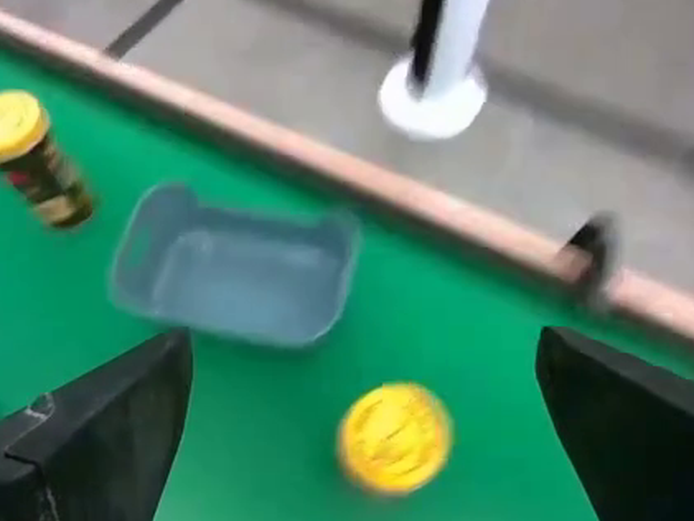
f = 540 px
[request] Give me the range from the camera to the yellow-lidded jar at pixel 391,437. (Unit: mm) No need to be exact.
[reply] 266 millimetres
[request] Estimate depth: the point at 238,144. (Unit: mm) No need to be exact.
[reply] 459 millimetres
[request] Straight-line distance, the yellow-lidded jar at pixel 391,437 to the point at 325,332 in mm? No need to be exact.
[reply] 93 millimetres
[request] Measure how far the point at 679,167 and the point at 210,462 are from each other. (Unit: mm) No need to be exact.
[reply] 1623 millimetres
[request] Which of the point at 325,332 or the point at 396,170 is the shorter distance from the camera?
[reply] the point at 325,332
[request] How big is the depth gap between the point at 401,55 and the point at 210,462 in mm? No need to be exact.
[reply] 1355 millimetres
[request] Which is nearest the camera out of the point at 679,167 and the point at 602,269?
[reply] the point at 602,269
